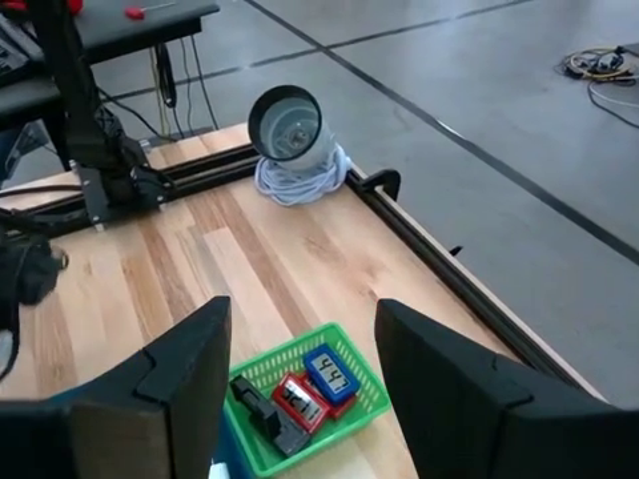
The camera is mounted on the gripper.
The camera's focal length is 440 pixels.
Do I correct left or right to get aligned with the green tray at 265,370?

The green tray is positioned to the gripper's left.

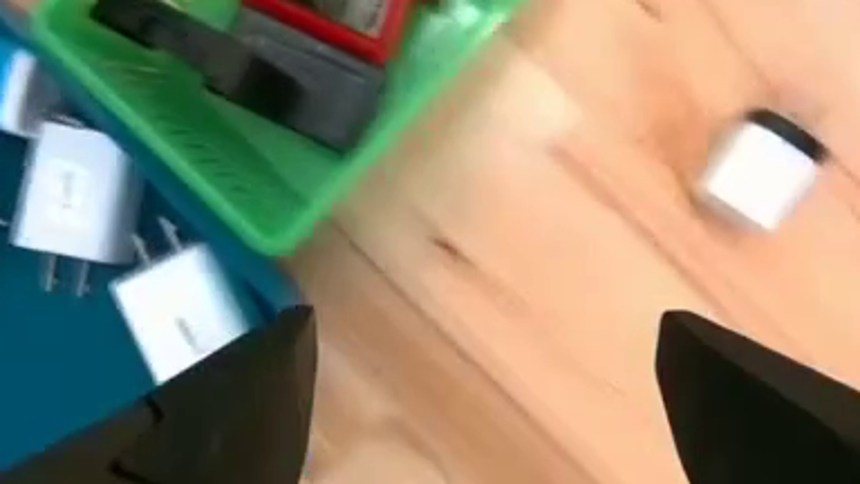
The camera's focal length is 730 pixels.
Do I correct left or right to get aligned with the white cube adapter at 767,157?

The white cube adapter at 767,157 is positioned to the gripper's right.

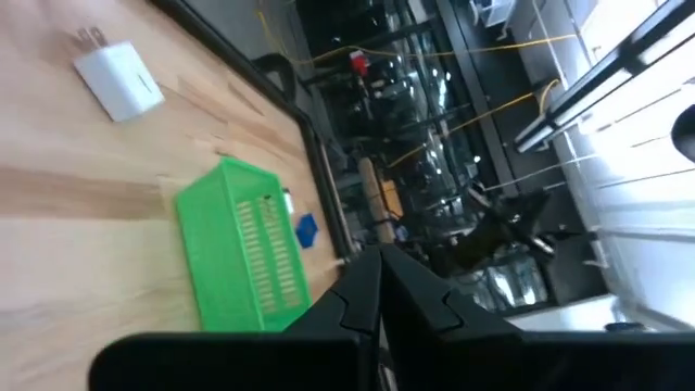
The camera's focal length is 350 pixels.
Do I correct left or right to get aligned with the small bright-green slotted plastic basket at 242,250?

The small bright-green slotted plastic basket is positioned to the gripper's left.

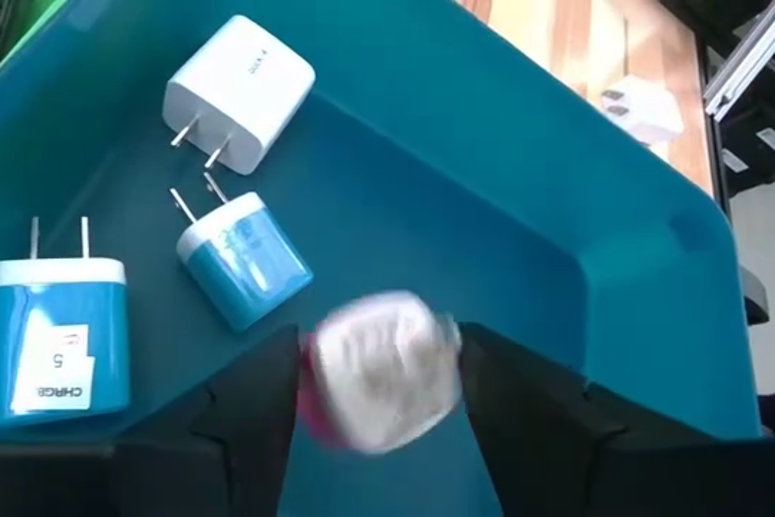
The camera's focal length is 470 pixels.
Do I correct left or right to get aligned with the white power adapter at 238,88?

The white power adapter at 238,88 is positioned to the gripper's left.

